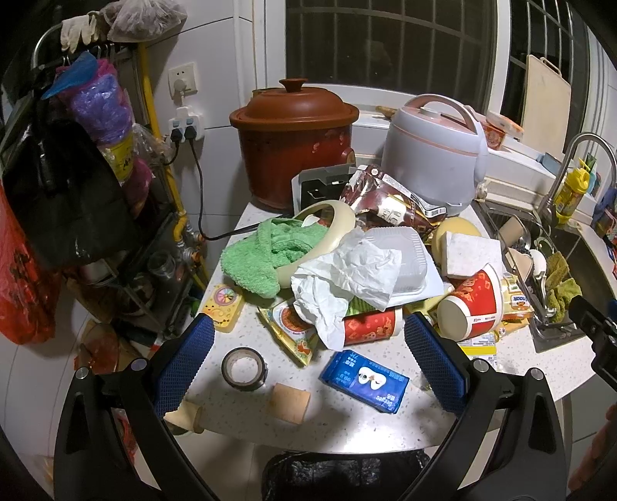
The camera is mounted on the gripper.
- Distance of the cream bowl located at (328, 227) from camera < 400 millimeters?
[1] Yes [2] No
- [1]
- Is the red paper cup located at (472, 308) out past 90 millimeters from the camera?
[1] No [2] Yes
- [2]
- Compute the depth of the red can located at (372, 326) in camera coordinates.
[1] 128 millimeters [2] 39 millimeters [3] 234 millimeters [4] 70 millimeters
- [3]
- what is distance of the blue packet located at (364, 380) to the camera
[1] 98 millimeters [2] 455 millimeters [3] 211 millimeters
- [3]
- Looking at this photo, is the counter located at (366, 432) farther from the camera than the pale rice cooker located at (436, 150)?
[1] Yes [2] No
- [2]
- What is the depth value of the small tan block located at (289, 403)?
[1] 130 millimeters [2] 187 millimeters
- [2]
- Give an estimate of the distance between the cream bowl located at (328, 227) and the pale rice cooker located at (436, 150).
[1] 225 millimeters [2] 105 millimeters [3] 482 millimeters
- [1]
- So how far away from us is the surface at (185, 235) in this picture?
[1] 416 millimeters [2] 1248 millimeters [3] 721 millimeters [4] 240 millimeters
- [3]
